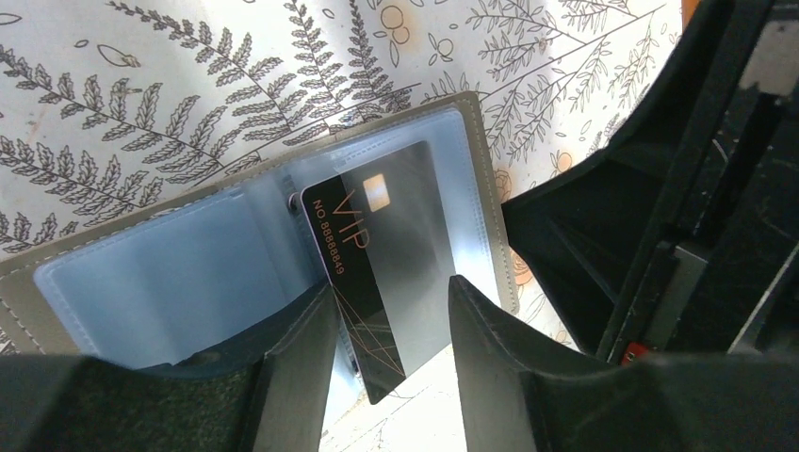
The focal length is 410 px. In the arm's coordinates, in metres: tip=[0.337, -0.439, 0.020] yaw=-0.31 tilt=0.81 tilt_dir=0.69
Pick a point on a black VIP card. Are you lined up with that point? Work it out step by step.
Black VIP card: at (373, 207)
Where the gripper would land, going straight down: (394, 280)
Gap right in the image ≈ -0.008 m
Gap up in the image ≈ 0.028 m
Image right, in the arm's axes = (cos(yaw), sin(yaw)) = (cos(-0.31), sin(-0.31)) = (0.952, -0.305)
Image up, in the arm's axes = (-sin(yaw), cos(yaw)) = (0.305, 0.952)
Move = gap right · image right + gap up · image up = -0.008 · (0.952, -0.305) + 0.028 · (0.305, 0.952) = (0.001, 0.029) m
Goal = tip + move = (0.337, -0.439) + (0.001, 0.029) = (0.338, -0.410) m
Distance to move = √(0.001² + 0.029²) = 0.029 m
Lined up (within 0.02 m)? 0.029 ≥ 0.02, so no
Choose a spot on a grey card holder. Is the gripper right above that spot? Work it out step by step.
Grey card holder: at (134, 292)
Where the gripper would land, going straight down: (394, 280)
Gap right in the image ≈ -0.081 m
Gap up in the image ≈ 0.008 m, after correcting for the viewing angle (in raw pixels, the point is below the landing spot)
Image right, in the arm's axes = (cos(yaw), sin(yaw)) = (cos(-0.31), sin(-0.31)) = (0.952, -0.305)
Image up, in the arm's axes = (-sin(yaw), cos(yaw)) = (0.305, 0.952)
Move = gap right · image right + gap up · image up = -0.081 · (0.952, -0.305) + 0.008 · (0.305, 0.952) = (-0.075, 0.032) m
Goal = tip + move = (0.337, -0.439) + (-0.075, 0.032) = (0.262, -0.407) m
Distance to move = √((-0.075)² + 0.032²) = 0.082 m
Lined up (within 0.02 m)? 0.082 ≥ 0.02, so no
